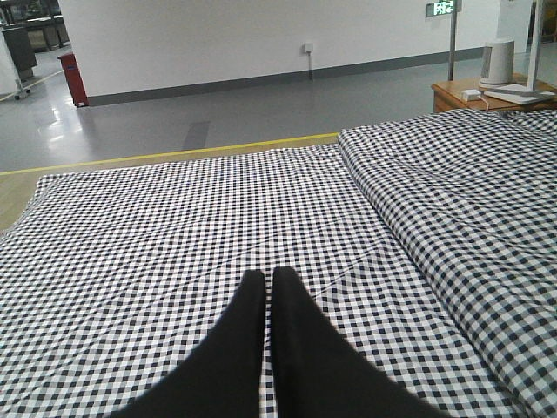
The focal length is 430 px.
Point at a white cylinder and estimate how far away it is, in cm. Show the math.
Location: (498, 51)
Edges: (496, 83), (498, 38)
Size in pixels = sqrt((498 - 496)^2 + (83 - 38)^2) = 45 px
Physical size: about 18.1 cm
Distance from the camera = focal length * physical size / size in pixels = 430 * 18.1 / 45 = 173.0 cm
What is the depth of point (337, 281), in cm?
82.2
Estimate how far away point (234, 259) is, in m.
0.93
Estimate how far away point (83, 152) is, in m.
3.51
